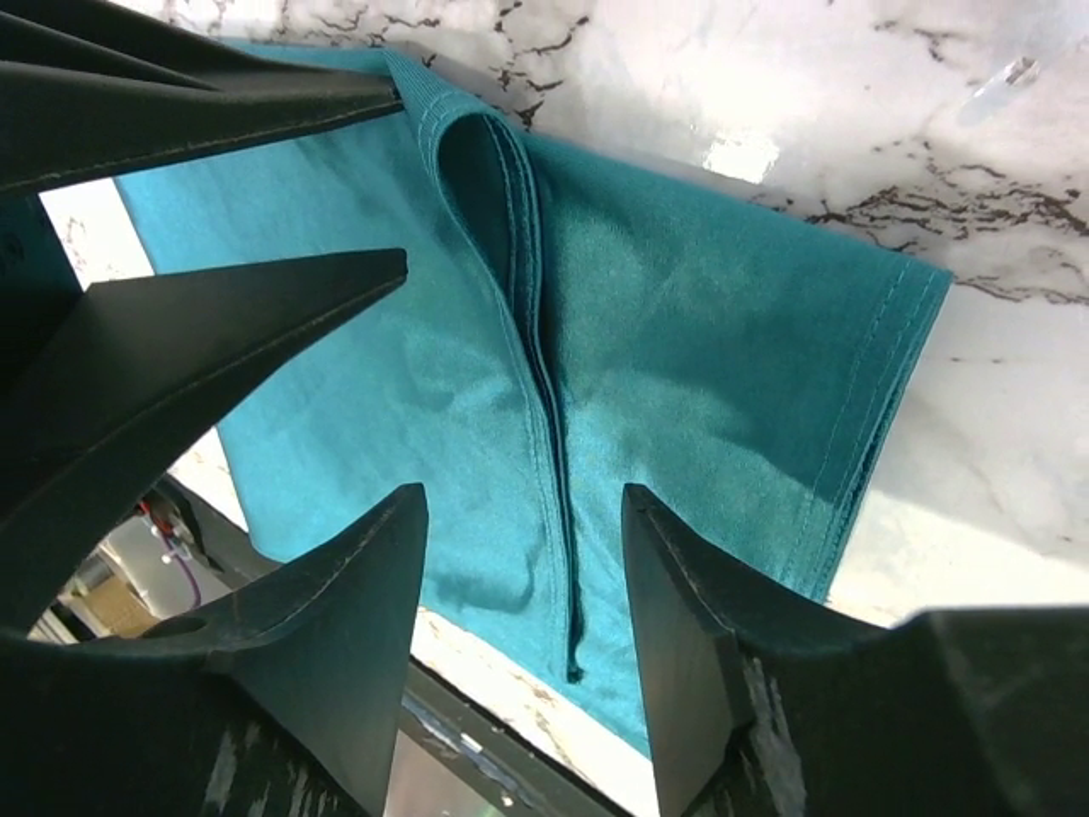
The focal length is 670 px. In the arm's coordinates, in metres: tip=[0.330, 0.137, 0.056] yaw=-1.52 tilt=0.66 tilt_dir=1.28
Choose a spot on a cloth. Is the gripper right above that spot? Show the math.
Cloth: pixel (603, 324)
Going straight down, the gripper lands at: (615, 411)
Offset right in the image: about -0.005 m
Offset up in the image: about 0.024 m
Image right, in the arm's axes = (cos(yaw), sin(yaw)) = (cos(-1.52), sin(-1.52)) = (0.051, -0.999)
Image up, in the arm's axes = (-sin(yaw), cos(yaw)) = (0.999, 0.051)
Move = offset right * image right + offset up * image up = -0.005 * (0.051, -0.999) + 0.024 * (0.999, 0.051) = (0.024, 0.006) m
Target = tip + move = (0.330, 0.137) + (0.024, 0.006) = (0.354, 0.143) m
Distance to move = sqrt(0.024^2 + 0.006^2) = 0.025 m
Lined up (within 0.02 m)? 0.025 >= 0.02, so no
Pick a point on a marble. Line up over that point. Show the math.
Marble: pixel (912, 126)
Going straight down, the gripper lands at: (615, 411)
Offset right in the image: about 0.049 m
Offset up in the image: about 0.079 m
Image right, in the arm's axes = (cos(yaw), sin(yaw)) = (cos(-1.52), sin(-1.52)) = (0.051, -0.999)
Image up, in the arm's axes = (-sin(yaw), cos(yaw)) = (0.999, 0.051)
Move = offset right * image right + offset up * image up = 0.049 * (0.051, -0.999) + 0.079 * (0.999, 0.051) = (0.081, -0.045) m
Target = tip + move = (0.330, 0.137) + (0.081, -0.045) = (0.411, 0.092) m
Distance to move = sqrt(0.081^2 + (-0.045)^2) = 0.093 m
Lined up already (within 0.02 m)? 0.093 >= 0.02, so no
